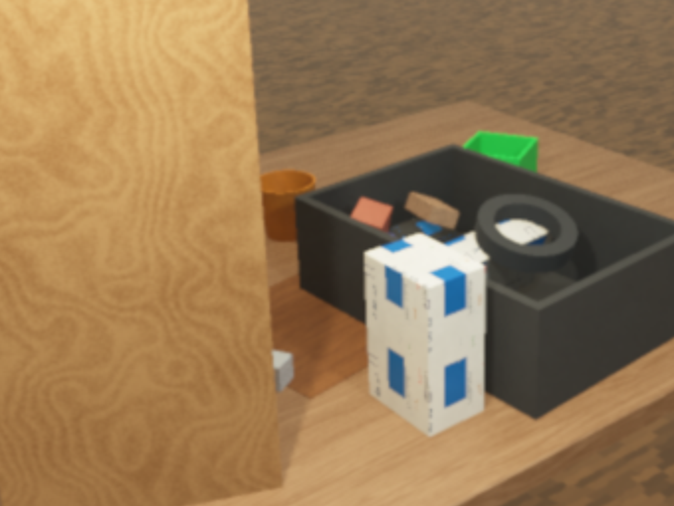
Please verify whether the lens is less than 30 in from the cup at pixel [282, 203].
a) No
b) Yes
Answer:
a) No
Please report the distance between the lens and the box at pixel [425, 332].
a) 115.5 in
b) 38.6 in
c) 66.8 in
Answer:
b) 38.6 in
How far is the point at [407, 126] from where the picture was taken?
a) 72.6 in
b) 33.9 in
Answer:
a) 72.6 in
What depth does the camera see the point at [460, 322] at?
a) 80.0 in
b) 39.3 in
Answer:
b) 39.3 in
Depth estimate for the point at [357, 411], please.
a) 26.5 in
b) 16.7 in
c) 42.1 in
Answer:
c) 42.1 in
The point at [48, 157] closer than 20 in to the lens?
a) No
b) Yes
Answer:
a) No
